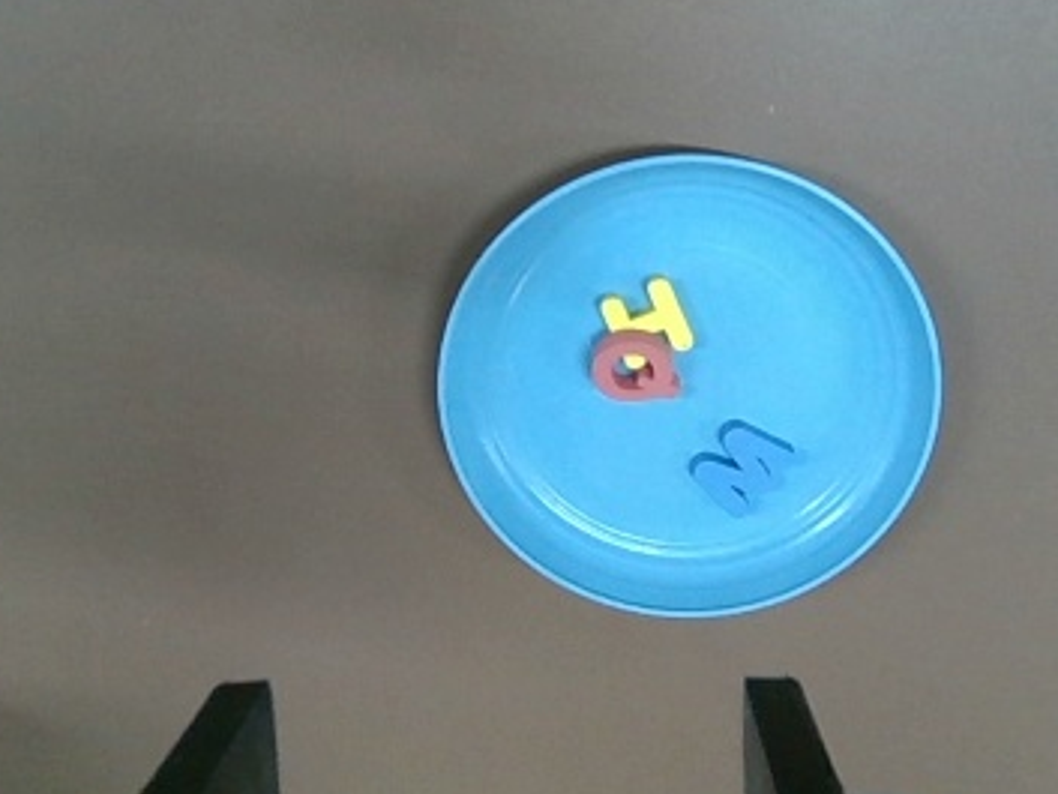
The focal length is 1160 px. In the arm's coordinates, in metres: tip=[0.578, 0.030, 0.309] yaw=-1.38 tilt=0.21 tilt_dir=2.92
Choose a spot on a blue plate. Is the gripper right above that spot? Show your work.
Blue plate: at (834, 310)
Going straight down, the gripper lands at: (614, 214)
Offset right in the image ≈ 0.088 m
Offset up in the image ≈ -0.039 m
Image right, in the arm's axes = (cos(yaw), sin(yaw)) = (cos(-1.38), sin(-1.38)) = (0.190, -0.982)
Image up, in the arm's axes = (-sin(yaw), cos(yaw)) = (0.982, 0.190)
Move = offset right × image right + offset up × image up = 0.088 × (0.190, -0.982) + (-0.039) × (0.982, 0.190) = (-0.022, -0.094) m
Target = tip + move = (0.578, 0.030) + (-0.022, -0.094) = (0.556, -0.064) m
Length of the move = √((-0.022)² + (-0.094)²) = 0.097 m
Lined up (within 0.02 m)? 0.097 ≥ 0.02, so no
